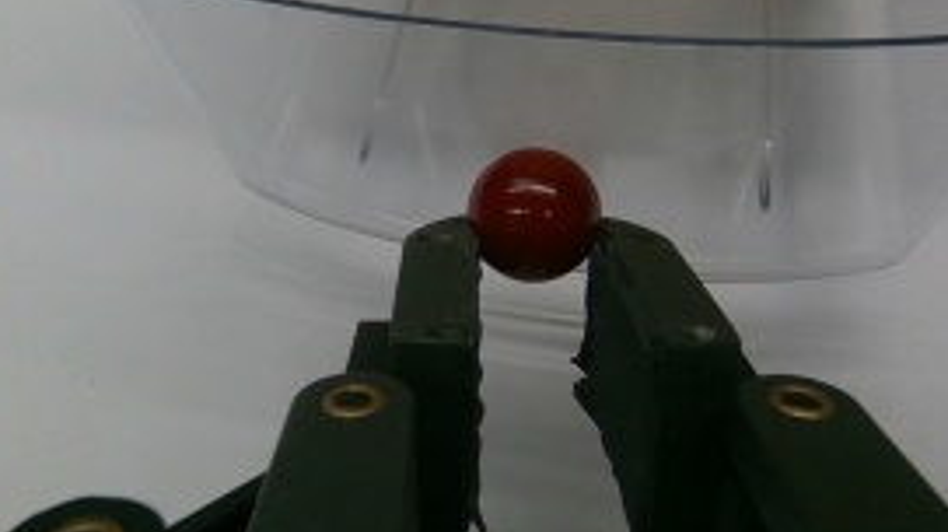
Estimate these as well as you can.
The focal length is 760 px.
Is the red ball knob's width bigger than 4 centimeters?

Nope

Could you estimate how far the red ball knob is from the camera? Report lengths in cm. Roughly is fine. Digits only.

10

